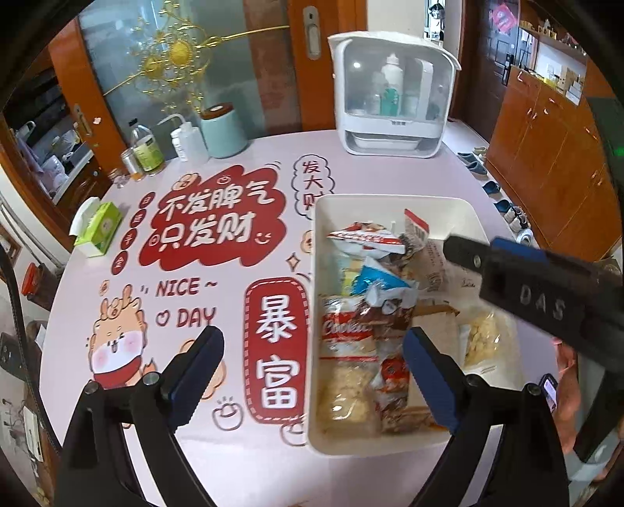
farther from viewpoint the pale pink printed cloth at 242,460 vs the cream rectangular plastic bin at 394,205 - the cream rectangular plastic bin
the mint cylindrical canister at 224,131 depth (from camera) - 509 mm
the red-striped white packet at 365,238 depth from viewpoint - 288 mm
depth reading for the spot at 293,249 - 389 mm
